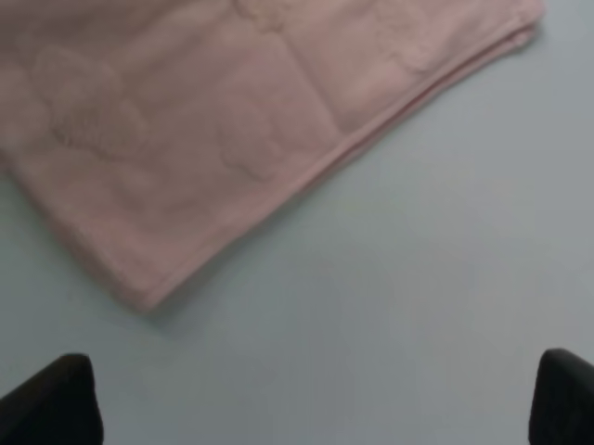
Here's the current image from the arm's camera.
<question>How much distance separates the camera from the point at [529, 101]? Roughly is fine.</question>
<answer>277 millimetres</answer>
<question>Depth of the pink towel at [214, 139] from the viewer? Roughly is fine.</question>
<answer>235 millimetres</answer>
<question>At what distance from the camera does the point at [188, 113] appear? Roughly is fine.</question>
<answer>230 millimetres</answer>
<question>How far away does the point at [510, 187] sit from the point where this was shot? Roughly is fine.</question>
<answer>287 millimetres</answer>
<question>How far is the point at [233, 349] from me, looking through this camera? Roughly is fine.</question>
<answer>262 millimetres</answer>
